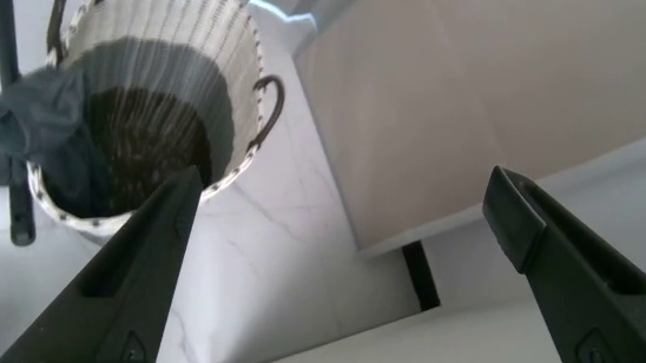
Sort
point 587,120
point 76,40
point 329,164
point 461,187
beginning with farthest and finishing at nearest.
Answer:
point 329,164
point 461,187
point 587,120
point 76,40

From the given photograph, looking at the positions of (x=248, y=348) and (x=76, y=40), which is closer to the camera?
(x=76, y=40)

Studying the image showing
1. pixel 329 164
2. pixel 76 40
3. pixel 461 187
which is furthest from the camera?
pixel 329 164

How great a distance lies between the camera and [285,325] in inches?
40.57

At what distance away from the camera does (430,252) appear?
129.6cm

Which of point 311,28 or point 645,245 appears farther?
point 311,28

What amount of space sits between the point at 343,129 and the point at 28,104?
0.976 metres

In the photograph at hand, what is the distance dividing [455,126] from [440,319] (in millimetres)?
520

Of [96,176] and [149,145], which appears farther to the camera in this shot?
[149,145]

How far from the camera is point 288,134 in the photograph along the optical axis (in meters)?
1.291

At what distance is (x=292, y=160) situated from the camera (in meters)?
1.258

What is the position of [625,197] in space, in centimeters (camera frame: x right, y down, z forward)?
(68.0, 3.6, 85.8)

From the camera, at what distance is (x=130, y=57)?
78.2cm

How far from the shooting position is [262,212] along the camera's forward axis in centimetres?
111.9

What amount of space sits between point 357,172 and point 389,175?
0.124 meters

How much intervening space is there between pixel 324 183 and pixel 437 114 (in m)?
0.436

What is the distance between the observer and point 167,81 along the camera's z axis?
0.892 m

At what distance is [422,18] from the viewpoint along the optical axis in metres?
1.084

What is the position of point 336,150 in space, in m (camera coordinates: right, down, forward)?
(0.046, -0.109, 1.330)

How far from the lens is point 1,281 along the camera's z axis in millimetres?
721

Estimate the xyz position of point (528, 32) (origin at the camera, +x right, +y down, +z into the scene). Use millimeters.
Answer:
(483, -350, 901)

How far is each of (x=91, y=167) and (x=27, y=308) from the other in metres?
0.393

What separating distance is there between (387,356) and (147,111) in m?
0.786
